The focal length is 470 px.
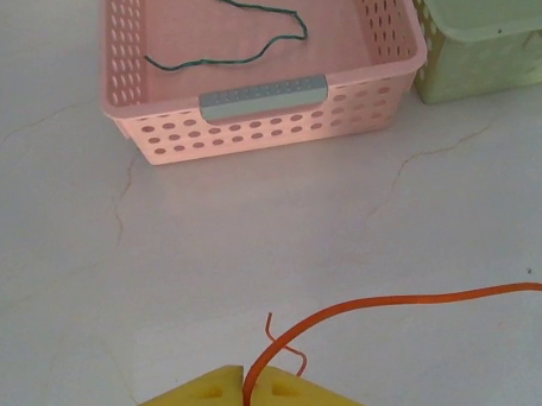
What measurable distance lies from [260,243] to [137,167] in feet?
0.396

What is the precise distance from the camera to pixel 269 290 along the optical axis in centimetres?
32.0

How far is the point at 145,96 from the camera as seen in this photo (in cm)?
38.7

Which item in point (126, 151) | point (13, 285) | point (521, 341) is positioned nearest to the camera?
point (521, 341)

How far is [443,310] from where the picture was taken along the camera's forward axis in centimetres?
30.7

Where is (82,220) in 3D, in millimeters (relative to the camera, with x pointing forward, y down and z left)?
(354, 13, 147)

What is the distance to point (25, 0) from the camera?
468 millimetres

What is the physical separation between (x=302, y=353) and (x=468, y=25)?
0.303 m

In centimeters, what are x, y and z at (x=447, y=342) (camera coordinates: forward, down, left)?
(29.8, 8.8, -11.1)

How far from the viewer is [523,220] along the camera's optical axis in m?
0.330

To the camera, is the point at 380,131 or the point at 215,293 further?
the point at 380,131

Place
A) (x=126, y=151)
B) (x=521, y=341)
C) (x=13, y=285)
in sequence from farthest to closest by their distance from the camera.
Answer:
(x=126, y=151) → (x=13, y=285) → (x=521, y=341)

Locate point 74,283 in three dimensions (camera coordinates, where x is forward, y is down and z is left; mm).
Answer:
(332, 59, 144)

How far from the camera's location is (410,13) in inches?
12.20

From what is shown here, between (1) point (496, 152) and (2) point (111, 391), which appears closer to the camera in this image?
(2) point (111, 391)

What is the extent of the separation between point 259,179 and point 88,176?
0.458 ft

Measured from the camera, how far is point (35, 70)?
1.395ft

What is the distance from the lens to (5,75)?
426 mm

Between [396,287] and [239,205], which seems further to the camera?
[239,205]

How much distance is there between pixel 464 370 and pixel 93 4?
0.454 meters

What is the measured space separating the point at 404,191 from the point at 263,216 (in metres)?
0.104

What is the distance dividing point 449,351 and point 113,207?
0.258 meters

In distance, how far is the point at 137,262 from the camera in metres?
0.336
